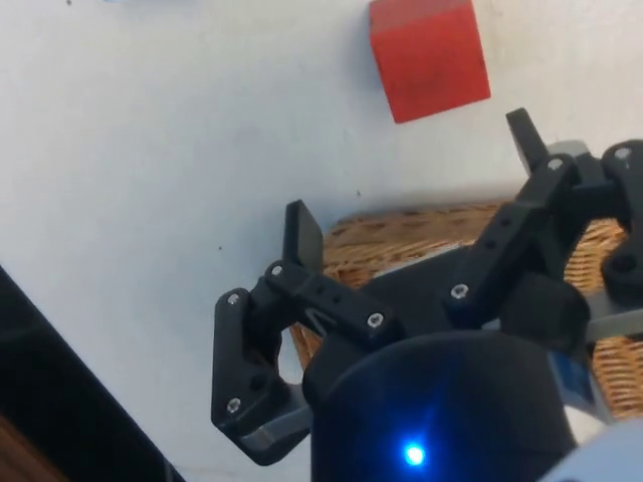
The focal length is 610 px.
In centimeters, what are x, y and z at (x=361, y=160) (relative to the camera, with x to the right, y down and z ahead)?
(2.4, -5.9, 39.1)

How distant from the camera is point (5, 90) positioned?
379mm

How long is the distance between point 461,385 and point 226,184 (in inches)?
12.70

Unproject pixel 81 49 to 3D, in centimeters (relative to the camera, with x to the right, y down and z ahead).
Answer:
(-14.0, -11.8, 35.8)

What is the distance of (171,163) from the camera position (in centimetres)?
40.5

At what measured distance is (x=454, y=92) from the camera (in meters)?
0.299

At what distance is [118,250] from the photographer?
46.0cm

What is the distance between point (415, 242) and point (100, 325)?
11.78 inches

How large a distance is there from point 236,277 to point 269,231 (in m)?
0.055

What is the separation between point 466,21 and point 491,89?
8.4 centimetres

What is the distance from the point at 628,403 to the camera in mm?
450

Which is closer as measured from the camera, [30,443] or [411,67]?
[411,67]

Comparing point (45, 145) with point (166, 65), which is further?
point (45, 145)

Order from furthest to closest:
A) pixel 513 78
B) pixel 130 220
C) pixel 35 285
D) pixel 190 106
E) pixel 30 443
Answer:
1. pixel 30 443
2. pixel 35 285
3. pixel 130 220
4. pixel 190 106
5. pixel 513 78

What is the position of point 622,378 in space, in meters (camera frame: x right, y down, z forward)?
(0.222, 0.094, 0.458)

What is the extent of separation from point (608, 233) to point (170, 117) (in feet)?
0.868

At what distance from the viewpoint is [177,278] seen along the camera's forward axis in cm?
47.4

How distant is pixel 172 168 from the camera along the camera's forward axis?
0.407m

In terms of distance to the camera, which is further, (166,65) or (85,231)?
(85,231)

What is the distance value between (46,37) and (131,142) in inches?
2.98

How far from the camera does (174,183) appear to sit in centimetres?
41.5

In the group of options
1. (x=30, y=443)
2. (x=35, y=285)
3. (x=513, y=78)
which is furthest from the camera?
(x=30, y=443)

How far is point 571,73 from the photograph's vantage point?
0.343m
